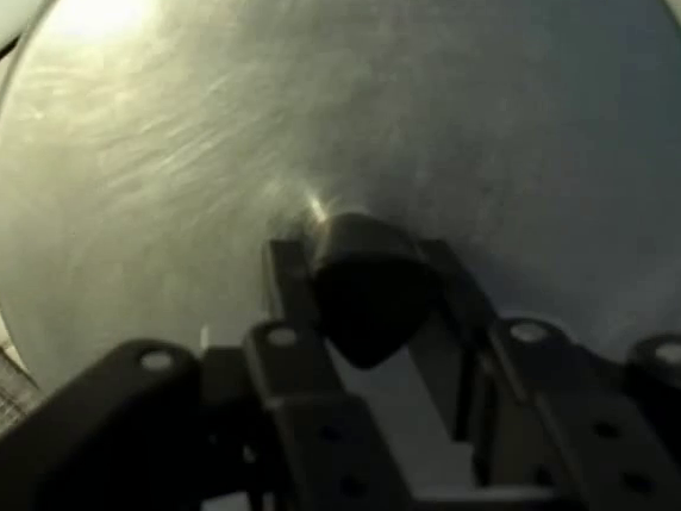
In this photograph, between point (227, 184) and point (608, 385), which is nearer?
point (608, 385)

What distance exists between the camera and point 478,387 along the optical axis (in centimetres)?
13.9

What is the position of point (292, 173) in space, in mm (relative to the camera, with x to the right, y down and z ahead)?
(-10, -17, 182)

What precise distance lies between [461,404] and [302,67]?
7.3 centimetres

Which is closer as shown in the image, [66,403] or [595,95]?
[66,403]

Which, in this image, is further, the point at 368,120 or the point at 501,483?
the point at 368,120

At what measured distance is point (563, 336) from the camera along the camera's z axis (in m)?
0.136

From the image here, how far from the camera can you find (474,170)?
0.186 m

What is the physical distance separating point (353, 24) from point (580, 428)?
0.321 feet

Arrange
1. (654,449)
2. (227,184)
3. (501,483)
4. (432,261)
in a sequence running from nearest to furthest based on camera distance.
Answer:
(654,449)
(501,483)
(432,261)
(227,184)

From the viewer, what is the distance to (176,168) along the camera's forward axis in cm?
18.1

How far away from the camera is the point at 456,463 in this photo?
8.29 inches

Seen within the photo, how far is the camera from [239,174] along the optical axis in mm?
182

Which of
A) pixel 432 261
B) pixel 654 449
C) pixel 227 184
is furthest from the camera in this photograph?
pixel 227 184

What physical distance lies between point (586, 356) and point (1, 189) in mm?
120

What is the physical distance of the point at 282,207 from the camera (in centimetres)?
18.4

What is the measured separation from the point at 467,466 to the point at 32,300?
106 millimetres

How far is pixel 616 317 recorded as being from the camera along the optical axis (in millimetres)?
200

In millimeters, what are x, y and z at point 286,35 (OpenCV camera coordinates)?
(-11, -44, 173)

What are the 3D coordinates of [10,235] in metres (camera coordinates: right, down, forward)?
(-0.072, -0.004, 0.183)

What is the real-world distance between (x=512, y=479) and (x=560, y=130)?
0.087m

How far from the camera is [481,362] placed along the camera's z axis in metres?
0.134

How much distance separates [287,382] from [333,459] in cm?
2.3
